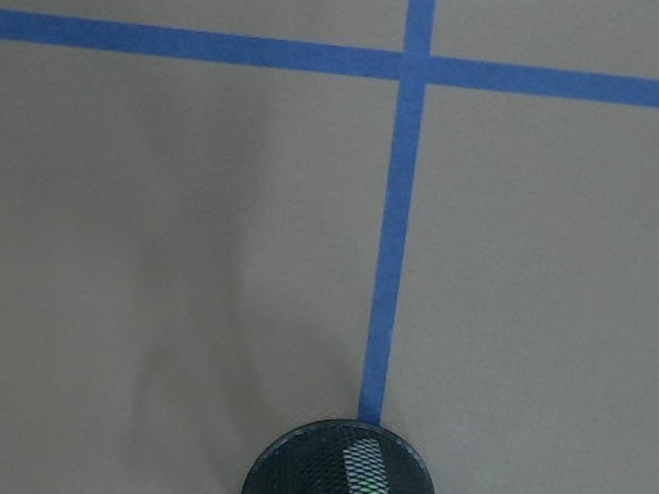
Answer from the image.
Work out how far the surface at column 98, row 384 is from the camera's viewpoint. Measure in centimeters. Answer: 25 centimeters
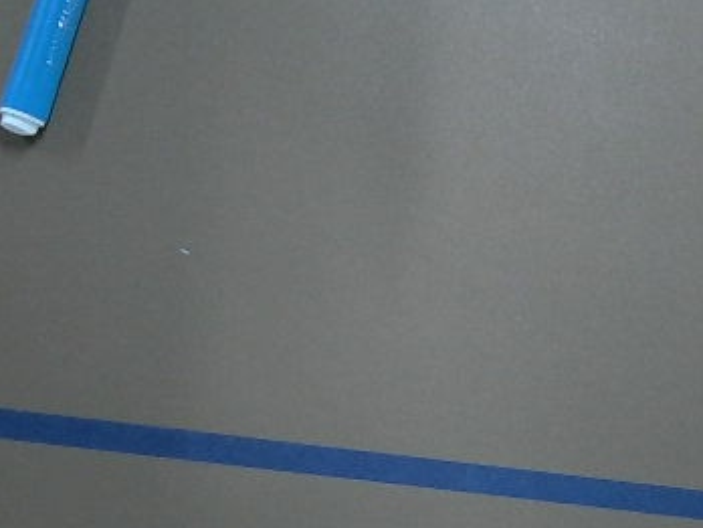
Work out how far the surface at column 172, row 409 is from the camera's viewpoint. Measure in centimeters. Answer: 32 centimeters
